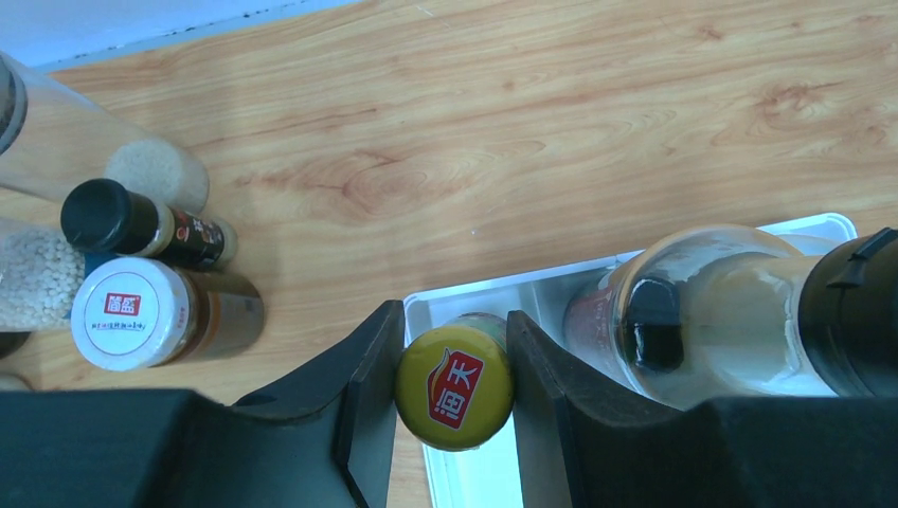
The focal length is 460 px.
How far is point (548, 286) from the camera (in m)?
0.30
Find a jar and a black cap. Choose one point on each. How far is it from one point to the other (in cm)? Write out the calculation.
Jar: at (160, 314), depth ≈ 24.0 cm
Black cap: at (110, 217), depth ≈ 24.2 cm
Offset across the image ≈ 5.9 cm
Depth offset = 24.2 - 24.0 = 0.2 cm
Distance = sqrt(offset across the image^2 + depth offset^2) = sqrt(5.9^2 + 0.2^2) = 5.9 cm
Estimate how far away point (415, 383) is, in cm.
11.5
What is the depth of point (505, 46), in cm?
34.2
